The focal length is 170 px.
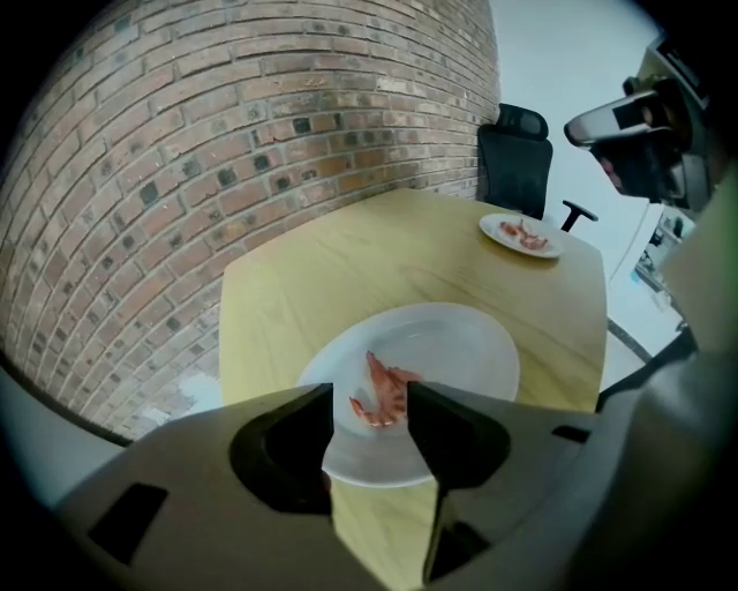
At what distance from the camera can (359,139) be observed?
1.307ft

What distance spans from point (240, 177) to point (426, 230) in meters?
0.423

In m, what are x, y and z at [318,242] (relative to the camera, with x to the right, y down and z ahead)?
(-0.106, -0.109, 0.333)

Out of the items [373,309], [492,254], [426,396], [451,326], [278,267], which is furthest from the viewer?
[278,267]

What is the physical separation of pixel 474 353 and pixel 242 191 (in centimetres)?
51.5

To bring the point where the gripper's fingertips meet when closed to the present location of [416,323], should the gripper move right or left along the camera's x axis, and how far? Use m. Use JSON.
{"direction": "right", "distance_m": 0.033}

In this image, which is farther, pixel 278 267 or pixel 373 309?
pixel 278 267

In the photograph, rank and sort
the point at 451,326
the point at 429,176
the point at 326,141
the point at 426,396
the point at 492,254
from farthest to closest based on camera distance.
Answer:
1. the point at 429,176
2. the point at 326,141
3. the point at 492,254
4. the point at 451,326
5. the point at 426,396

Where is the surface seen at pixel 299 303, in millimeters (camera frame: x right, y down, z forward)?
(-93, 7, 214)

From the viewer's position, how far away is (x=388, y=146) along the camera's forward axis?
45.9 centimetres

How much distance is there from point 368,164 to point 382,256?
40.7 cm

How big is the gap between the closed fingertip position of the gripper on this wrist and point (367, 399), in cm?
3.2

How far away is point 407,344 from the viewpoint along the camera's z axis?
148 millimetres

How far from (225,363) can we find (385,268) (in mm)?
236

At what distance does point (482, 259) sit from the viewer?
21.6 cm

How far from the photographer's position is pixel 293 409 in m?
0.061

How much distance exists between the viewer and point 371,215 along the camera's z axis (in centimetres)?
39.5

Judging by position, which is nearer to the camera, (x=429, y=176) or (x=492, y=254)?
(x=492, y=254)

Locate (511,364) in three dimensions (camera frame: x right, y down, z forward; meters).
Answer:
(0.105, 0.051, 0.106)

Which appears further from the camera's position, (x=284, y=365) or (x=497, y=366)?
(x=284, y=365)

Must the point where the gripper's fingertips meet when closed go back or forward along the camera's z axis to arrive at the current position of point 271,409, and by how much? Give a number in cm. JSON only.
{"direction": "back", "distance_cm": 5.1}

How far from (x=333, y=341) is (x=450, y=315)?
0.106 meters

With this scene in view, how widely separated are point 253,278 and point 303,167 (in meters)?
0.310

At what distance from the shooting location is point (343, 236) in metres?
0.336

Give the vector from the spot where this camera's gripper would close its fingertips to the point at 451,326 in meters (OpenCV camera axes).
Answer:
(0.062, -0.028, 0.035)

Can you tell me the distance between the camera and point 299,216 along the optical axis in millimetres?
431

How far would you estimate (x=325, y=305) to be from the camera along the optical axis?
203 millimetres
